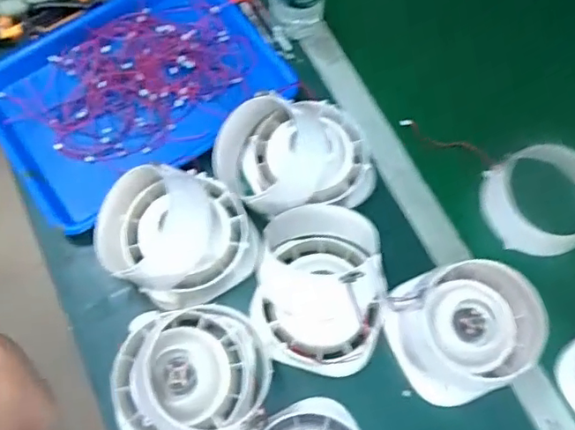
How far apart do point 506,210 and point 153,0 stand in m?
0.525

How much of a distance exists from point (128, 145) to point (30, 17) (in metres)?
0.214

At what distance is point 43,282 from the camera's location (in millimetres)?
1527

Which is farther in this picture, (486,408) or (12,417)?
(486,408)

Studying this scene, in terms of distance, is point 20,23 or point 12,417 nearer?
point 12,417

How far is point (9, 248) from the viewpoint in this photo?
4.972 ft

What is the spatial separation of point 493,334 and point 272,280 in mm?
227

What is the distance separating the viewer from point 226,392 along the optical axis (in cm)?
53.6

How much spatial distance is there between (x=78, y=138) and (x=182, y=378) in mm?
321

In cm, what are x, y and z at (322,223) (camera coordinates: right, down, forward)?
(3.7, 0.9, 59.6)

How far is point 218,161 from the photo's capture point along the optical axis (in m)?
0.656

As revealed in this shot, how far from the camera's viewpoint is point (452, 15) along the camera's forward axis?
2.522 ft

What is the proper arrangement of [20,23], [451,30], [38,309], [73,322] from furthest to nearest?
[38,309]
[451,30]
[20,23]
[73,322]

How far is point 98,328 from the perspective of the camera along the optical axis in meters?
0.617

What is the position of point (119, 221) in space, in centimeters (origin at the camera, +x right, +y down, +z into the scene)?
(-18.4, 0.7, 60.8)

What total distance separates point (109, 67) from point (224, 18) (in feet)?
0.521

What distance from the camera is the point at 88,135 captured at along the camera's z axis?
67.1 centimetres

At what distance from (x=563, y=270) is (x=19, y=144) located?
2.407ft

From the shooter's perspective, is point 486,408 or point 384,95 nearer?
point 486,408

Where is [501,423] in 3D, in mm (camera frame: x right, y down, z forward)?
(221, 215, 573)

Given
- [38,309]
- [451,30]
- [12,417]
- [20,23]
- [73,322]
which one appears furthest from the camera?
[38,309]

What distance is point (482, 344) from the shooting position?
21.61 inches

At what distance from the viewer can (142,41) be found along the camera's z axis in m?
0.709
